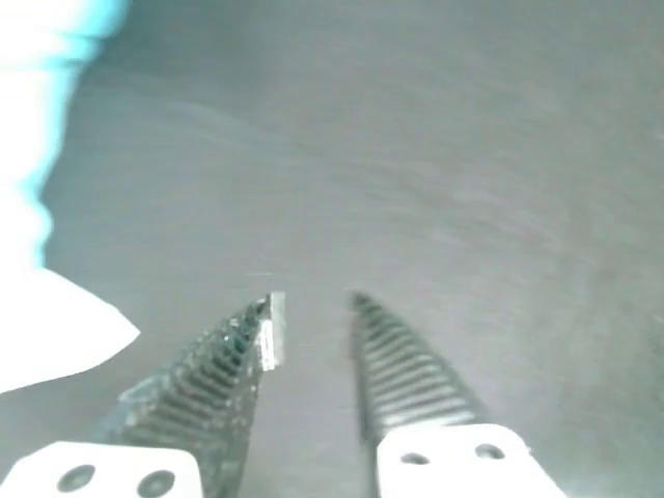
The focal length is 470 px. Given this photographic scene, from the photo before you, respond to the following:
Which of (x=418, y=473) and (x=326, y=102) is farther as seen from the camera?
(x=326, y=102)

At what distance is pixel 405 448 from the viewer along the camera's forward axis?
77 mm

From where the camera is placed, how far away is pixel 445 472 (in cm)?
7.2

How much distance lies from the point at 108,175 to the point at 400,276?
0.143 metres

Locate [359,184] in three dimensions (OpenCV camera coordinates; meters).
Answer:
(0.013, -0.031, 0.213)

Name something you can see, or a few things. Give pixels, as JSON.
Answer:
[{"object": "teal shirt", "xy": [47, 62]}]

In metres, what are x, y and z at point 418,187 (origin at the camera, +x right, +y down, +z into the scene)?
(0.040, -0.030, 0.217)

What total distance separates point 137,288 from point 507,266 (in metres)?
0.178

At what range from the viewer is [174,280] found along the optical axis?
0.223 metres

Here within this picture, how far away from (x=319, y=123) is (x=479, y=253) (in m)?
0.097

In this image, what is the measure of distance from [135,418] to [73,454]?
1.2cm

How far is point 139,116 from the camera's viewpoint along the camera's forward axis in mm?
210

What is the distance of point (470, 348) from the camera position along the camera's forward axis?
231 mm

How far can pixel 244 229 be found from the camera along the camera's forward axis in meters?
0.217

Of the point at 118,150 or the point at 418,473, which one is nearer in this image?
the point at 418,473

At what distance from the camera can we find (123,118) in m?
0.210

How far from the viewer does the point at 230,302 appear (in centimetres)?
22.3
